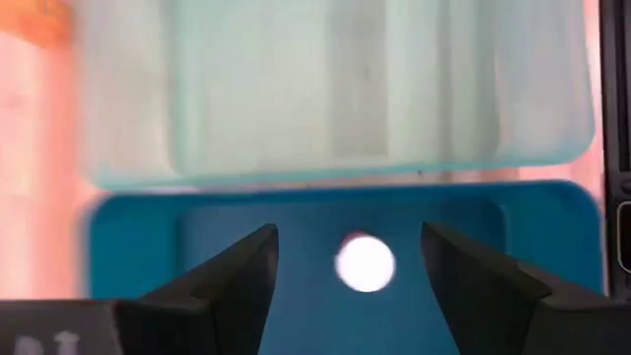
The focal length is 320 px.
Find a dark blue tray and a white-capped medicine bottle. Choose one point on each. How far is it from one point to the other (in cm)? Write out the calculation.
Dark blue tray: pixel (138, 246), depth ~ 19.0 cm
White-capped medicine bottle: pixel (367, 263), depth ~ 15.6 cm
Gap across the image ~ 13.1 cm
Depth gap = 19.0 - 15.6 = 3.4 cm
Total distance = sqrt(gap across the image**2 + depth gap**2) = sqrt(13.1**2 + 3.4**2) = 13.5 cm
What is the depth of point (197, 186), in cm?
22.8
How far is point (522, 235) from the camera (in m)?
0.203
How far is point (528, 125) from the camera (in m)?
0.211
